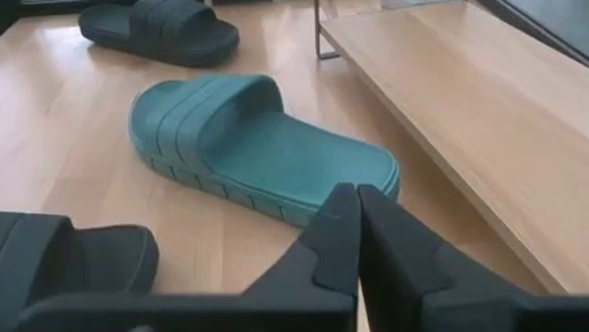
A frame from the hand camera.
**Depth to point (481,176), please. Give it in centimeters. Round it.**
Roughly 28cm from the viewpoint.

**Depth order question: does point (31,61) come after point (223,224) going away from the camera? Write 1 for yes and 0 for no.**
1

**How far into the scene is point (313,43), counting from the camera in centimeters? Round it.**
The depth is 57cm.

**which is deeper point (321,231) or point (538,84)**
The farther one is point (538,84).

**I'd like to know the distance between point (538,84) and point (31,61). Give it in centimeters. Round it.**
I'd say 60cm.

